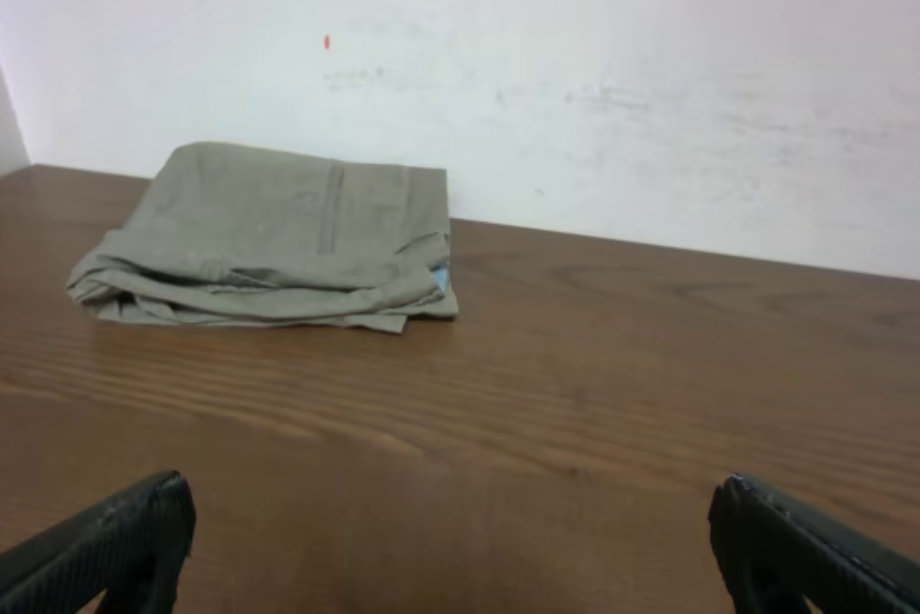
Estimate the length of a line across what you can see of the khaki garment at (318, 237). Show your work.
Real size ≈ 27.2 cm
Opposite edges: (111, 231), (448, 242)
Size in pixels = √((448 - 111)² + (242 - 231)²) = 337 px
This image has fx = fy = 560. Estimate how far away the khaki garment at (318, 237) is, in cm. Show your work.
Distance = focal length · real size / size in pixels = 560 · 27.2 / 337 = 45.2 cm
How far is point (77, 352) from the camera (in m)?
0.368
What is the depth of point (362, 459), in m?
0.315
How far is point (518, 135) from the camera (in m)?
0.565
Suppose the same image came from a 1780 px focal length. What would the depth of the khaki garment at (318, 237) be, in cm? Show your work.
Distance = focal length · real size / size in pixels = 1780 · 27.2 / 337 = 143.7 cm
